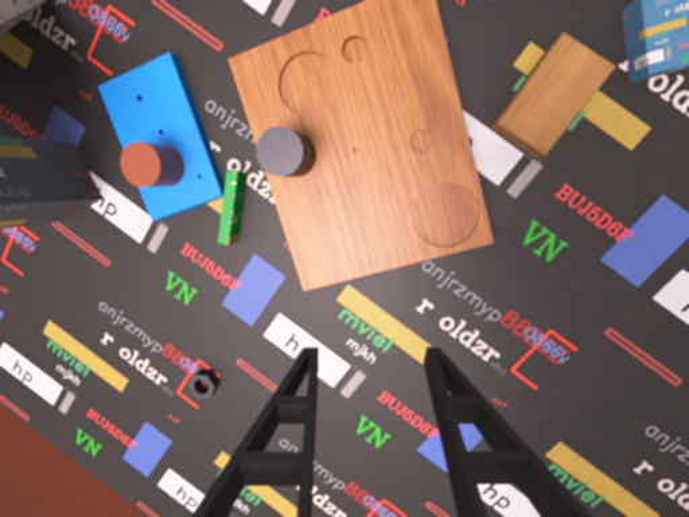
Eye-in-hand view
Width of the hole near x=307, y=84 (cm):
4.9
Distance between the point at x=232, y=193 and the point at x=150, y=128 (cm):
9.8
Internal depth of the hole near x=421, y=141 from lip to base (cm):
0.5
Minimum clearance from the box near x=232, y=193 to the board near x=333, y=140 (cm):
1.9
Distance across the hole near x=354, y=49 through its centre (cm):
2.1
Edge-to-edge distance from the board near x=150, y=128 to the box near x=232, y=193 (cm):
0.6
